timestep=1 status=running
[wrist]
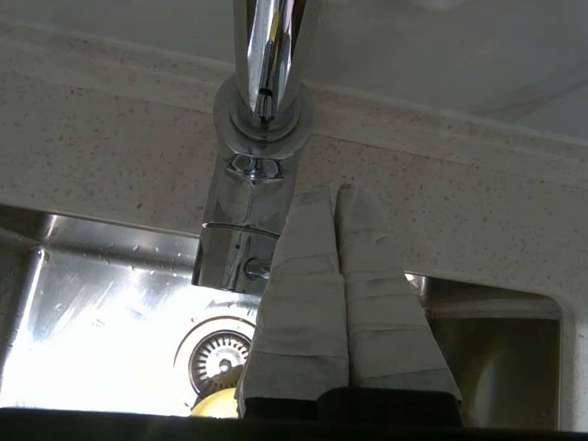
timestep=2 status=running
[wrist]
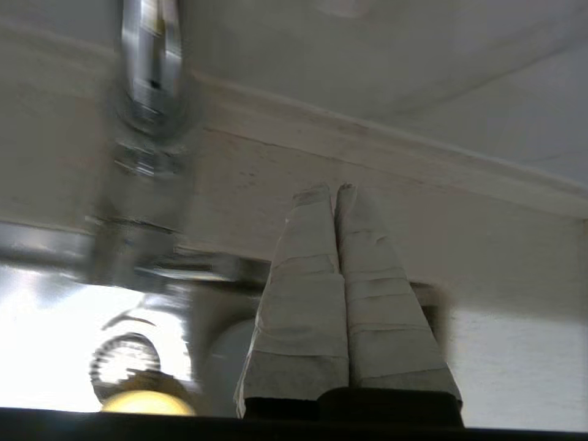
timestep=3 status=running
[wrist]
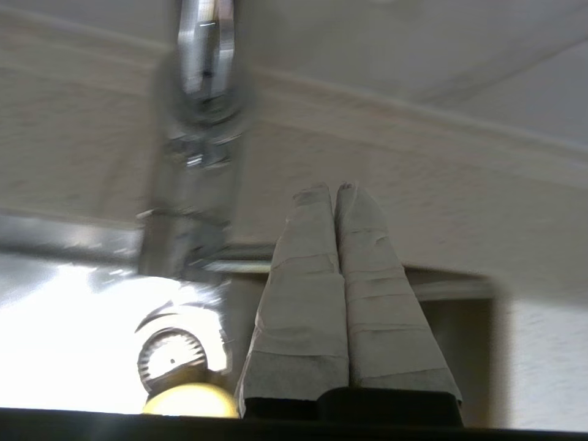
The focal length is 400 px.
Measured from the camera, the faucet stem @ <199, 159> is 18.9 cm away.
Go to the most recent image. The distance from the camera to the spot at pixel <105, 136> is 24.0 cm.
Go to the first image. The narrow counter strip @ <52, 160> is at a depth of 24.2 cm.
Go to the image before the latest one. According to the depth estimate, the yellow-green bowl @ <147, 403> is 39.6 cm from the camera.
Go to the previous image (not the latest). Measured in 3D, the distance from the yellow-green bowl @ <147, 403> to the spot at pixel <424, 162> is 34.7 cm.
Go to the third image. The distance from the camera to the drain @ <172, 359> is 43.0 cm.
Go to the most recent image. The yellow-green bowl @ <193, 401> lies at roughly 39.8 cm from the camera.
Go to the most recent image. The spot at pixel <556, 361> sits 31.2 cm from the camera.
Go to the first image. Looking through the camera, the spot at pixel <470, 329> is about 40.0 cm away.
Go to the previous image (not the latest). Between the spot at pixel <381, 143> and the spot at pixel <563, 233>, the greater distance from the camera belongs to the spot at pixel <563, 233>.
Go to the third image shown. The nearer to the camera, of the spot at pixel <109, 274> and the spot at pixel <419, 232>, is the spot at pixel <419, 232>.
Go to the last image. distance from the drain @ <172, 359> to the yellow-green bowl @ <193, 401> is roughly 5.4 cm
